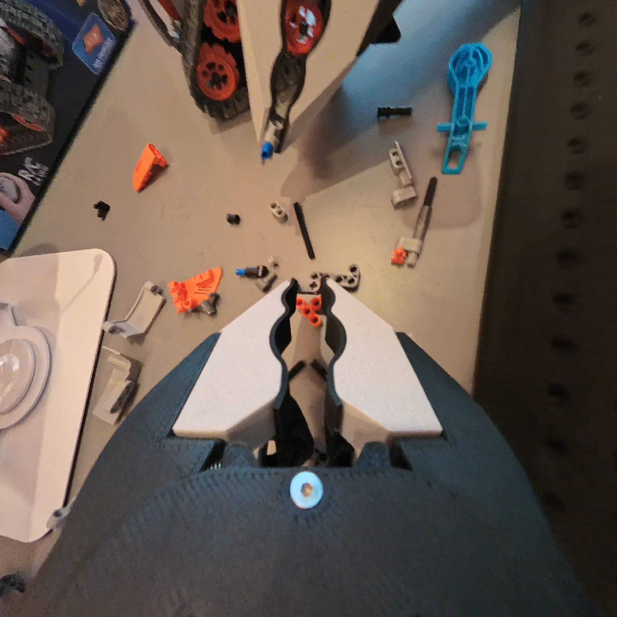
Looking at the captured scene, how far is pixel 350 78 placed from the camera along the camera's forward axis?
0.213m

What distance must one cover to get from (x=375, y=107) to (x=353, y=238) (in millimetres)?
110

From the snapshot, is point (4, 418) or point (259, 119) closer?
point (259, 119)

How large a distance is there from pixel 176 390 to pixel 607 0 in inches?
11.75

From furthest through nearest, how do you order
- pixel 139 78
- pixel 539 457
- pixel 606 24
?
pixel 139 78
pixel 606 24
pixel 539 457

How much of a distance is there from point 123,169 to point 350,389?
316 mm

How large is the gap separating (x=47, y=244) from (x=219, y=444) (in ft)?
1.084

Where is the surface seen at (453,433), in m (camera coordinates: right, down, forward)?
(0.035, 0.030, 0.063)

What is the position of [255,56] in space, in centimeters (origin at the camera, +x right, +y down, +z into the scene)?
(-2.7, -12.8, 13.4)

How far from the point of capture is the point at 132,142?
0.268m

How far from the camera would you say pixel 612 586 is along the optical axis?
96 mm

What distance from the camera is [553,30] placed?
6.09 inches

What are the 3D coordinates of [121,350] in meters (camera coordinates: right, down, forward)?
(-0.149, 0.033, 0.208)

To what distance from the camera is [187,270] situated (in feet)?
0.690

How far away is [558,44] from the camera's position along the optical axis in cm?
15.1

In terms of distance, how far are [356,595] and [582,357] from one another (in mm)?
139

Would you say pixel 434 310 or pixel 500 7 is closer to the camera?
pixel 434 310

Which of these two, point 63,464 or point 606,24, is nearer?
point 606,24

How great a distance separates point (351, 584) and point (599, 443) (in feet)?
0.435

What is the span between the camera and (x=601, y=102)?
0.137 meters

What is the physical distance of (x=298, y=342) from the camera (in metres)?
0.172

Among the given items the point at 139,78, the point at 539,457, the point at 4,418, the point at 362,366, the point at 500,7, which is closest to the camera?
the point at 362,366

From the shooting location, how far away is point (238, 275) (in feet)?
0.645
